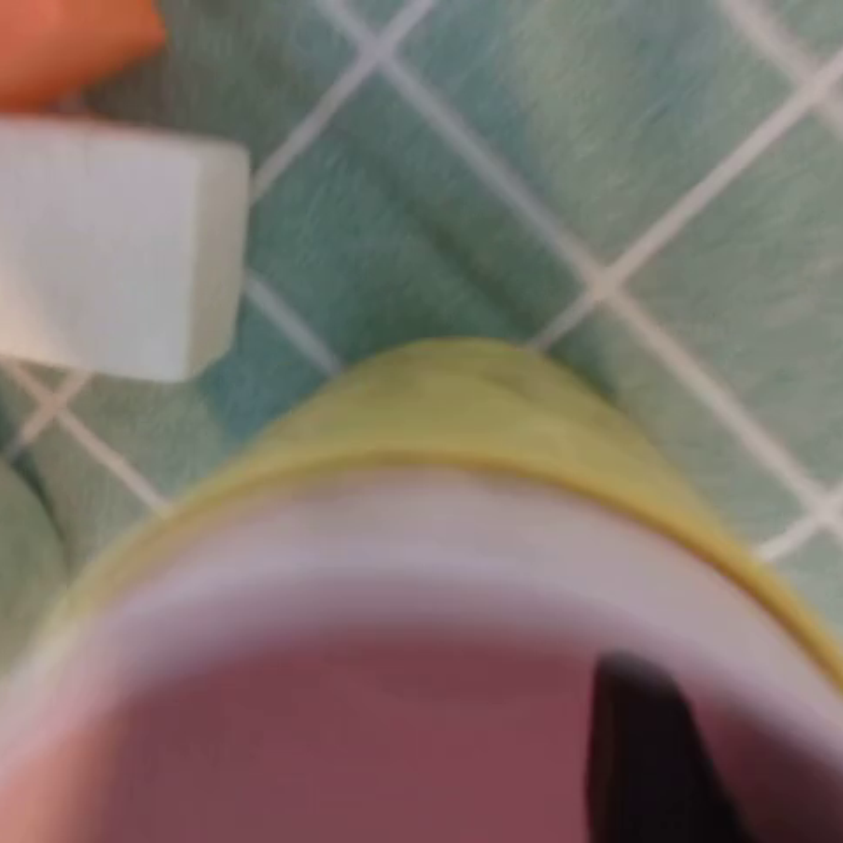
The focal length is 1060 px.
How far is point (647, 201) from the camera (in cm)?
18.4
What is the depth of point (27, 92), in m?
0.163
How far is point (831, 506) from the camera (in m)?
0.192
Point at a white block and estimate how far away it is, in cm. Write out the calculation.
Pixel: (100, 236)
Endpoints: (86, 369), (106, 124)
Span in the image = √((106 - 86)² + (369 - 124)²) = 246 px
Physical span ≈ 3.5 cm
Distance from the camera = focal length × physical span / span in the image = 1060 × 3.5 / 246 = 15.1 cm
